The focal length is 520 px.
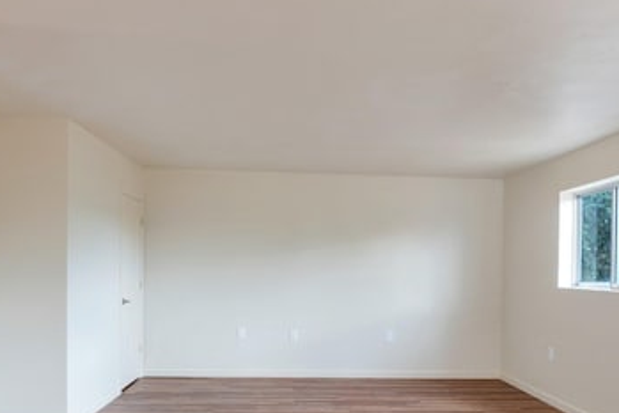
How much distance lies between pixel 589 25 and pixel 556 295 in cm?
321

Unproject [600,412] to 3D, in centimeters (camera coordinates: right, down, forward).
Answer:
(234, 167, 406)

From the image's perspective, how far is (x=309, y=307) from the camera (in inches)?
231

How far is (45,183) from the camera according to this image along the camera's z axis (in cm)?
380

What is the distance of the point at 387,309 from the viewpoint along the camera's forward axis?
5948mm

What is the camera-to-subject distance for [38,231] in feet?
12.3

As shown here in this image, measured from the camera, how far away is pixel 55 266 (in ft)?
12.3

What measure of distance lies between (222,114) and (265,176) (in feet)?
7.55

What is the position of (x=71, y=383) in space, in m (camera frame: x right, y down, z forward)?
(-1.81, 1.35, 3.73)

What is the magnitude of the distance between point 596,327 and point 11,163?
187 inches

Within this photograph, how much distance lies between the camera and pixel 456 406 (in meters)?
4.63

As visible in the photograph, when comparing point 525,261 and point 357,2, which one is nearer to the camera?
point 357,2

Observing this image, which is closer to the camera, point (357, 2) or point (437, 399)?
point (357, 2)

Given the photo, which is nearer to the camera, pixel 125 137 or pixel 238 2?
pixel 238 2

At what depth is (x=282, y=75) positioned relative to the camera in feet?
9.69

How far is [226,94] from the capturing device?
10.8 feet

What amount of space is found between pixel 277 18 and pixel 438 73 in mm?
1048

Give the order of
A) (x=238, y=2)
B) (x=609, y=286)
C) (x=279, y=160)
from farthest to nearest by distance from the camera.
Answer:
(x=279, y=160) → (x=609, y=286) → (x=238, y=2)

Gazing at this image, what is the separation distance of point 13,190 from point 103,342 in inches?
59.5

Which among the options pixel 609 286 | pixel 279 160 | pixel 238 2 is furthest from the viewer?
pixel 279 160

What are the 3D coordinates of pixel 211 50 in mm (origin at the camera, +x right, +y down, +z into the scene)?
(-478, -738, 2616)

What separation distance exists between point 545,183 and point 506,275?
124 cm

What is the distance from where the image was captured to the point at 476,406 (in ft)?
15.2
